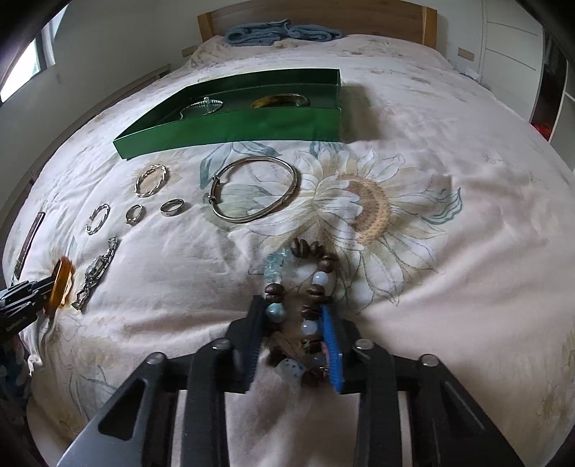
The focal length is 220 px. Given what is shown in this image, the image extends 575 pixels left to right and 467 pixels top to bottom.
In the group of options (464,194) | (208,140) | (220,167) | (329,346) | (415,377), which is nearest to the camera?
(415,377)

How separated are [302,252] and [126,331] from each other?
0.12m

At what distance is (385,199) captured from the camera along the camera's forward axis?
0.14 metres

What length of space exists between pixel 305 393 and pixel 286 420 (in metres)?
0.02

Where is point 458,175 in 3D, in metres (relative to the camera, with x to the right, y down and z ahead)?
(0.142, -0.060, 0.145)

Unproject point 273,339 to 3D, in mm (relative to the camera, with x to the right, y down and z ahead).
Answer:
(-9, 45, 98)

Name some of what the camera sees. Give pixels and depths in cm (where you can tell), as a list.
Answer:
- open green box (230, 129): 19.2 cm
- large silver bangle (255, 189)

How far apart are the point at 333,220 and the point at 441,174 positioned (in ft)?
0.36

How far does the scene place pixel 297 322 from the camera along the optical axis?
10.1cm

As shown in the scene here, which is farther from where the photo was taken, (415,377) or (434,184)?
(434,184)

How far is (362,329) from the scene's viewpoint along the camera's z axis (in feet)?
0.31

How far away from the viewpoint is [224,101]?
294 millimetres

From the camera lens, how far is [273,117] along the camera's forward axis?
17.7 centimetres

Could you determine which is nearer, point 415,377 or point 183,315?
point 415,377

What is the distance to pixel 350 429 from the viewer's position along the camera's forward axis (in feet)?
0.23

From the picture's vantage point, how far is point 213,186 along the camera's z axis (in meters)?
0.16

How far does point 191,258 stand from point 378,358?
0.373 ft

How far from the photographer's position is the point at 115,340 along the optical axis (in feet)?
0.31
